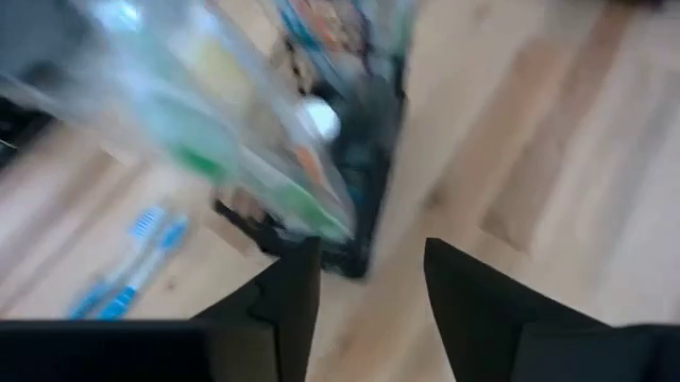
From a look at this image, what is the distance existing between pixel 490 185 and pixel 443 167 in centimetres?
3.8

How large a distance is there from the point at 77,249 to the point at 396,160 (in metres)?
0.266

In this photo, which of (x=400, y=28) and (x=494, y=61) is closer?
(x=400, y=28)

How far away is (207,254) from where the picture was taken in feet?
0.864

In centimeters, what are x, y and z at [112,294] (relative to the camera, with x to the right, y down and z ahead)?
(-16.8, 7.5, 25.1)

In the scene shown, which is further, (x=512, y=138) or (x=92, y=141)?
(x=92, y=141)

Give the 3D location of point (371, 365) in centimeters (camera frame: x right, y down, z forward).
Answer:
(2.1, 11.5, 22.7)

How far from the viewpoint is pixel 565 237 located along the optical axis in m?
0.248

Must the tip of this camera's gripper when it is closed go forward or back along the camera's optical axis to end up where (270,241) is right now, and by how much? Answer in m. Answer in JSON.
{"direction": "forward", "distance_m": 0.132}

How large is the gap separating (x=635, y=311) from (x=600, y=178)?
96 millimetres

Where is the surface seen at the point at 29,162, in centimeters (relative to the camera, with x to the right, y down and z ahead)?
(-28.0, -2.6, 30.7)

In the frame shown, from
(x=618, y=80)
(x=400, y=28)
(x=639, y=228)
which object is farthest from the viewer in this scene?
(x=618, y=80)

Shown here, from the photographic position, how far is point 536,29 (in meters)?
0.319

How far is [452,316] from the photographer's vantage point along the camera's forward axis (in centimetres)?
8.3

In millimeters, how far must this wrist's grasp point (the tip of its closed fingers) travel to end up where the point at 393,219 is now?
156

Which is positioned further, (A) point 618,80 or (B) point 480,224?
(A) point 618,80

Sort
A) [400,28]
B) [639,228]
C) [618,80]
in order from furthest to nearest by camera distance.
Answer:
[618,80] > [639,228] > [400,28]

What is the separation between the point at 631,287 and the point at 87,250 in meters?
0.401

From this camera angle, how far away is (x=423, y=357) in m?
0.227

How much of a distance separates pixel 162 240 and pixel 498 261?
9.86 inches

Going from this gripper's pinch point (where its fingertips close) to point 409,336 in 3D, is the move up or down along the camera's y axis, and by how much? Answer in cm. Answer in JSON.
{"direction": "down", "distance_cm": 7.9}

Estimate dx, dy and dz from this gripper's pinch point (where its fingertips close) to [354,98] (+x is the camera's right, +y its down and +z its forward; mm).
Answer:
(-2, -73, 91)

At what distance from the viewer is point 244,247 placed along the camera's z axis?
0.263m

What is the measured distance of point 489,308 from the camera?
0.066 m

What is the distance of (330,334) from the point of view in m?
0.236

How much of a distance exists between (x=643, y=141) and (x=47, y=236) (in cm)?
48.5

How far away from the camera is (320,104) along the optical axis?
187 millimetres
